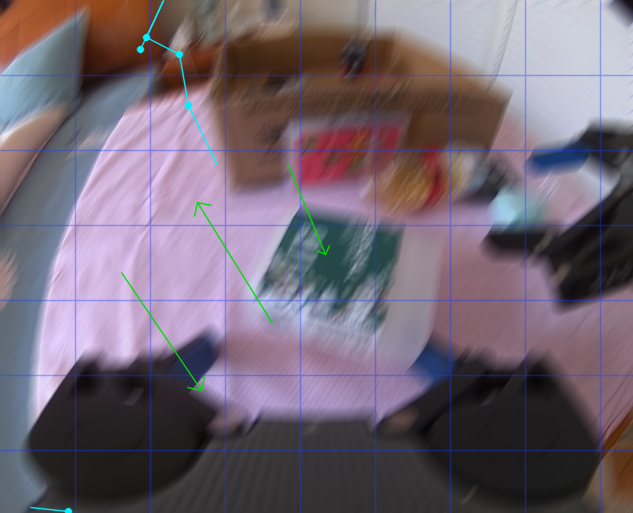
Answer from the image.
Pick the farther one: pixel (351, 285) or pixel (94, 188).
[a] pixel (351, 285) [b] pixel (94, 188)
[b] pixel (94, 188)
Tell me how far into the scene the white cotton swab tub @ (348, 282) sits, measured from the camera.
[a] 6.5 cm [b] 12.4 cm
[b] 12.4 cm
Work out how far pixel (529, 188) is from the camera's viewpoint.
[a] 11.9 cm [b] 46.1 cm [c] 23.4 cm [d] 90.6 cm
[c] 23.4 cm
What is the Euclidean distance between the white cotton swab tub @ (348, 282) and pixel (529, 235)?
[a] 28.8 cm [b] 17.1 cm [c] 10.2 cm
[c] 10.2 cm
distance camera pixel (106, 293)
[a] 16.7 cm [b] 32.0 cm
[a] 16.7 cm
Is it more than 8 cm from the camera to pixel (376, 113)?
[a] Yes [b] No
[a] Yes
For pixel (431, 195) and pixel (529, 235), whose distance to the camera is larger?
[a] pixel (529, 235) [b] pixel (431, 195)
[b] pixel (431, 195)
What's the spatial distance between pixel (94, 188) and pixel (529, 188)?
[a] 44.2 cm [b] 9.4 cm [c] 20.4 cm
[a] 44.2 cm
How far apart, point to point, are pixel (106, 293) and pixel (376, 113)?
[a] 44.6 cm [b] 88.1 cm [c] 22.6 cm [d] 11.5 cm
[c] 22.6 cm
